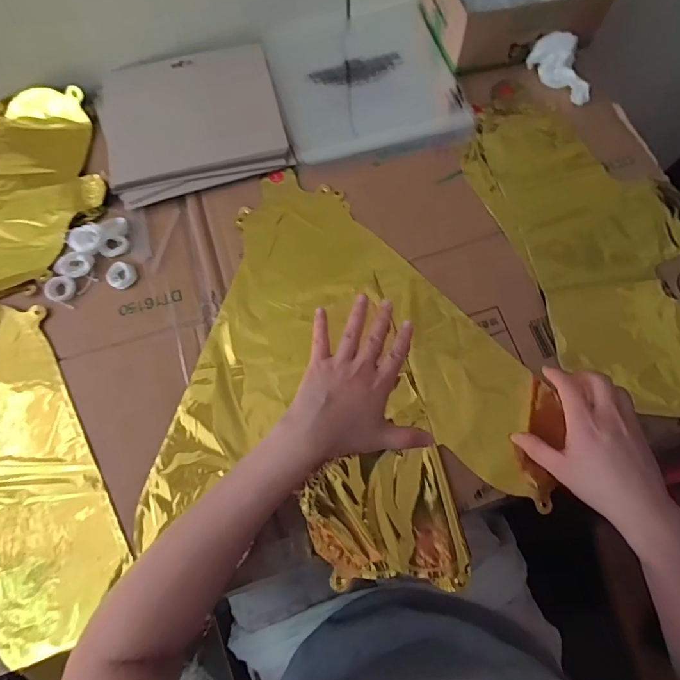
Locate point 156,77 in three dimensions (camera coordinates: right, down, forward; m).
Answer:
(-0.233, -0.334, 0.564)

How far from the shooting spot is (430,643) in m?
0.416

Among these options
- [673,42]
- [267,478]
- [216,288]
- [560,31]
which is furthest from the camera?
[673,42]

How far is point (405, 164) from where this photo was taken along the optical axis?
499 mm

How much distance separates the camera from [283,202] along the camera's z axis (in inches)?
19.14

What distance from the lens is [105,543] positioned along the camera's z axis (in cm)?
39.0

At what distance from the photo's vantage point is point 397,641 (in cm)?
43.7

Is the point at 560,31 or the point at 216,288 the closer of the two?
the point at 216,288

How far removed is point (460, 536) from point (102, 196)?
0.503m

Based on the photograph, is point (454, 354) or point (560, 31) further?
point (560, 31)

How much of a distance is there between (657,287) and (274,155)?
0.434m

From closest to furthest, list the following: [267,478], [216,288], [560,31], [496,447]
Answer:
[267,478]
[496,447]
[216,288]
[560,31]

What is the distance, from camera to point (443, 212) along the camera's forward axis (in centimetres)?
48.4

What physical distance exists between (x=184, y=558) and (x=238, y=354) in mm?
185

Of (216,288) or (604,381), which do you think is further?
(216,288)

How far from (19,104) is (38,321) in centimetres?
29.4

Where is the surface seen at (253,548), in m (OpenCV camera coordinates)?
(-0.075, 0.182, 0.387)

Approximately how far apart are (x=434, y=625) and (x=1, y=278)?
1.877ft

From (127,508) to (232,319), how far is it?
7.66 inches

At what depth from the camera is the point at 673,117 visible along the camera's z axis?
42.67 inches

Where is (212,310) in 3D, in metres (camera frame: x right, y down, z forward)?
(-0.129, -0.030, 0.450)

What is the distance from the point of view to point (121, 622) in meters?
0.290

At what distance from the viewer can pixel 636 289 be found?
46.5 cm
